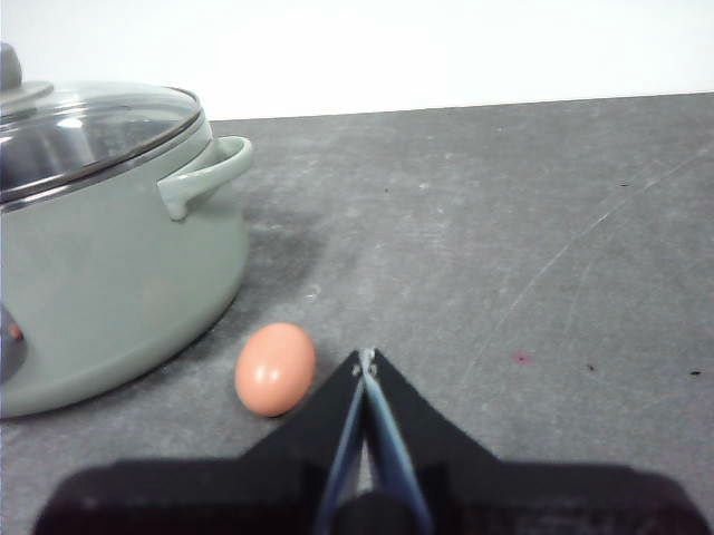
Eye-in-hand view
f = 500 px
need distance the egg @ 275,368 to the pot @ 106,268
I need it in m. Roughly is fine. Use a full sentence. -> As the crow flies, the egg @ 275,368 to the pot @ 106,268 is 0.10 metres.
need distance the spot at pixel 402,273 to the spot at pixel 151,49
I need it in m. Roughly is fine. Use a full sentence. -> As the crow flies, the spot at pixel 402,273 to the spot at pixel 151,49 is 0.66 metres.
need distance the spot at pixel 86,396 to the spot at pixel 380,330
I need it in m. Roughly is fine. Use a full sentence. -> As the crow flies, the spot at pixel 86,396 to the spot at pixel 380,330 is 0.18 metres.
need distance the spot at pixel 456,214 to the spot at pixel 252,356
I need it in m. Roughly is fine. Use a full sentence. -> As the crow flies, the spot at pixel 456,214 to the spot at pixel 252,356 is 0.25 metres.
Which is the closer of the two, the spot at pixel 151,49 or the pot @ 106,268? Use a full sentence. -> For the spot at pixel 151,49 versus the pot @ 106,268, closer to the camera is the pot @ 106,268.
Which is closer to the camera if you compare the spot at pixel 456,214 and the spot at pixel 252,356? Use a full sentence. -> In the depth comparison of the spot at pixel 456,214 and the spot at pixel 252,356, the closer one is the spot at pixel 252,356.
